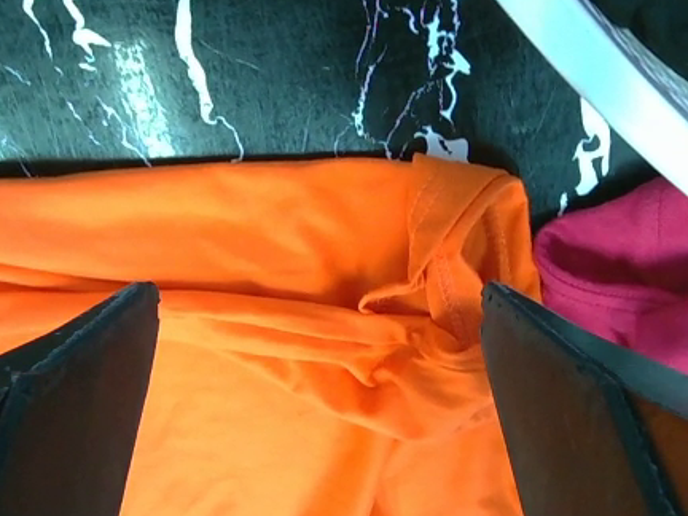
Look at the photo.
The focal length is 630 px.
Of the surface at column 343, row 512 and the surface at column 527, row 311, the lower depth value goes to the surface at column 527, row 311.
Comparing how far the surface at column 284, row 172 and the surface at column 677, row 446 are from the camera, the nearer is the surface at column 677, row 446.
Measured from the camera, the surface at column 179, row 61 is 22.5 cm away.
